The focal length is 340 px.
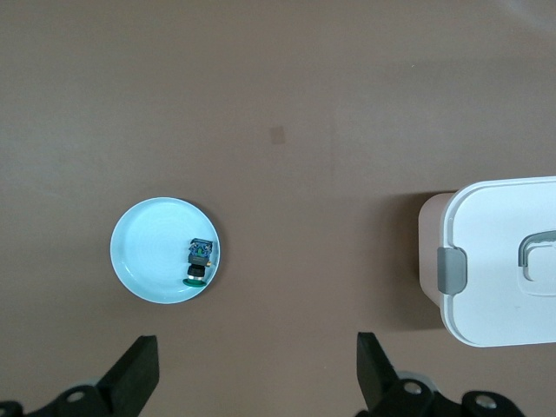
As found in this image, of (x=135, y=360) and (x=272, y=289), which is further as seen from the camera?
(x=272, y=289)

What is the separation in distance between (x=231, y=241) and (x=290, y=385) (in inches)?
11.51

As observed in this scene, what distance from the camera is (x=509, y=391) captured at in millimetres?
644

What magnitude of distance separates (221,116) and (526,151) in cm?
54.9

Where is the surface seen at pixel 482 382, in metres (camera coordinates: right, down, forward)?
(0.387, 0.327, 0.640)

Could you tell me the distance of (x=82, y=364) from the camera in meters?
0.601

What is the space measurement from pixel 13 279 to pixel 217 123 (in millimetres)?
448

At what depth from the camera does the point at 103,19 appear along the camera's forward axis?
1.805 feet

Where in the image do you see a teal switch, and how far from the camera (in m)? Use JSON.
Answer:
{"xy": [198, 259], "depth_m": 0.562}

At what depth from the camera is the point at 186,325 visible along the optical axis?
1.981 feet

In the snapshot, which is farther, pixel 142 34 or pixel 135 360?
pixel 142 34

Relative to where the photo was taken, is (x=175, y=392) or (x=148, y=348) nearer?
(x=148, y=348)

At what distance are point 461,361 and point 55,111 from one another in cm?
85.7

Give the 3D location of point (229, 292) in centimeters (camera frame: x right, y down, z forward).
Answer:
(-9.1, 14.3, 60.2)

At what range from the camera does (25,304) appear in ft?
1.927

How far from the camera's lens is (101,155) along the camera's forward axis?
571 mm

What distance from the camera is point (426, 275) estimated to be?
21.87 inches

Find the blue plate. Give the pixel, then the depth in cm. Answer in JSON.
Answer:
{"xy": [142, 261], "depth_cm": 58.6}

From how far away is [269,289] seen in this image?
1.985 ft
